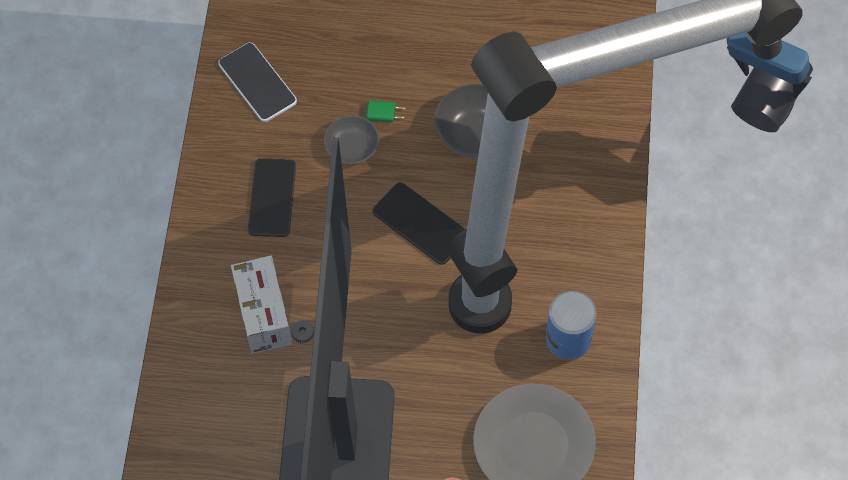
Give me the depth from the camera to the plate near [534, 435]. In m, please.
about 2.74 metres
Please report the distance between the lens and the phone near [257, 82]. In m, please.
about 3.03 metres
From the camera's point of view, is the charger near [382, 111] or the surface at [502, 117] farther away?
the charger near [382, 111]
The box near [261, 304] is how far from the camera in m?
about 2.77 metres
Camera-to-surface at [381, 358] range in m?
about 2.80 metres
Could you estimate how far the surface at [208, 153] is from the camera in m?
about 2.98 metres
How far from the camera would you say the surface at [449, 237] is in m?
about 2.89 metres
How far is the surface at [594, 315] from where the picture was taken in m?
about 2.71 metres
